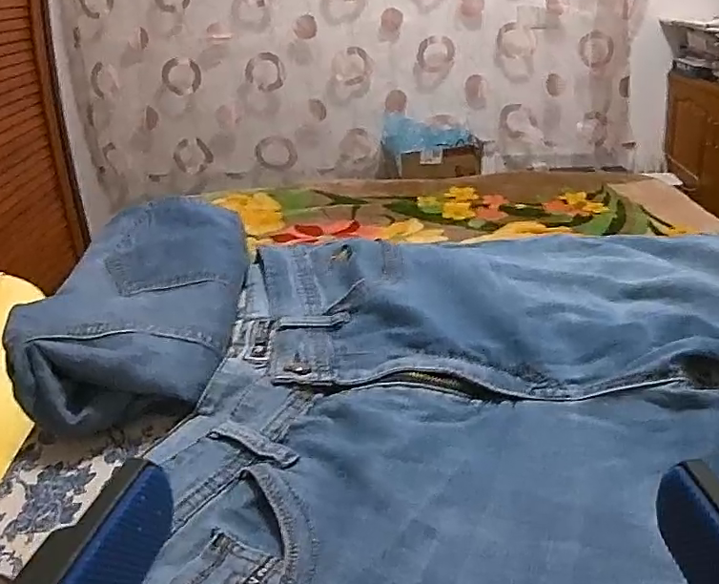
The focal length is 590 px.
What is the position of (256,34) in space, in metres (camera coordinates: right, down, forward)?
(-0.390, -0.934, 1.979)

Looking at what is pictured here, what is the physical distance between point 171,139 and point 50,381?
1998 millimetres

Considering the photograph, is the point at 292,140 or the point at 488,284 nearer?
the point at 488,284

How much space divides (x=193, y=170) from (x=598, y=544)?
2185 mm

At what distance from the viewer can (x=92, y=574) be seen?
0.251ft

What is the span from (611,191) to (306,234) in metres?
0.822

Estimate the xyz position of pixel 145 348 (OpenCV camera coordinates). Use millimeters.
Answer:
(-137, 36, 357)

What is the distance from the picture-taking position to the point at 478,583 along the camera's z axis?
0.781ft

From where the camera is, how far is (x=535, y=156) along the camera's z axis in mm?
2191

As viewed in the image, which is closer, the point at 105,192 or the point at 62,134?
the point at 62,134

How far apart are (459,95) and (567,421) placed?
197.9 centimetres

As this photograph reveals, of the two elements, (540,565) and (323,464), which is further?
(323,464)

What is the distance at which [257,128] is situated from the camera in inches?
84.21

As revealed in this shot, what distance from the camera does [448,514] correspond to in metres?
0.275

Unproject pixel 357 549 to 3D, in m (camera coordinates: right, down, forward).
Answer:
(-0.003, 0.121, 0.259)

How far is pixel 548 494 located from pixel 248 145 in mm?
2067

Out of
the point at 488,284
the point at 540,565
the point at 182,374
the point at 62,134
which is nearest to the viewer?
the point at 540,565

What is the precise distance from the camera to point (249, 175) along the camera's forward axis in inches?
87.28

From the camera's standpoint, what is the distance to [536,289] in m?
0.432

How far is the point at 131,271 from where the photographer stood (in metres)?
0.455

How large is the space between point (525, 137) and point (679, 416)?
203.2 cm

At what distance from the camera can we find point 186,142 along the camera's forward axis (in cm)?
215.1

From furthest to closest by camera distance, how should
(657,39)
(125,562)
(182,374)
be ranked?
(657,39) > (182,374) > (125,562)
